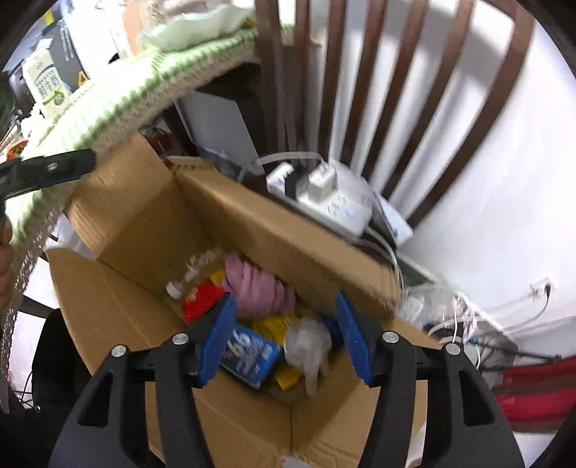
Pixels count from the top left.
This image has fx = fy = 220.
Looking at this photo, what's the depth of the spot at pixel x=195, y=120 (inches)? 33.4 inches
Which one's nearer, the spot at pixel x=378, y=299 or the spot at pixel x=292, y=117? The spot at pixel x=378, y=299
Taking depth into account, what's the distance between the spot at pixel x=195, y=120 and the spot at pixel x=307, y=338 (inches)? 39.1 inches
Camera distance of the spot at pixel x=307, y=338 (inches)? 10.4 inches
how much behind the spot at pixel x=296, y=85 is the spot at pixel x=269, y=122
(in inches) 3.6 inches
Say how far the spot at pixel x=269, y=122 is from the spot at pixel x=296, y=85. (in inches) 4.3 inches
